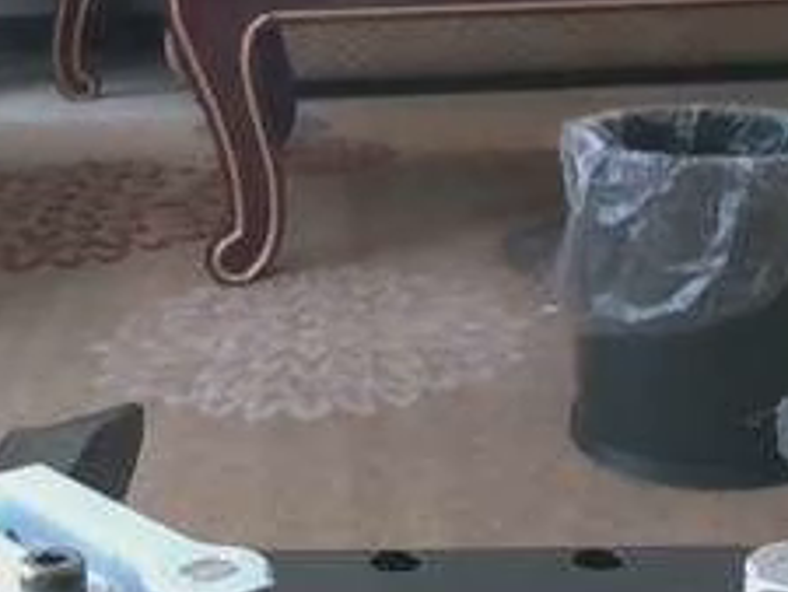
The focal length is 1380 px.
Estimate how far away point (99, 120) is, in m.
2.612
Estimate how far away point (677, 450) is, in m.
1.078
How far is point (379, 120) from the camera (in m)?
2.554
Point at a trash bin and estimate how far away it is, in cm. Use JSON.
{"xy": [712, 232], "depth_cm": 103.6}
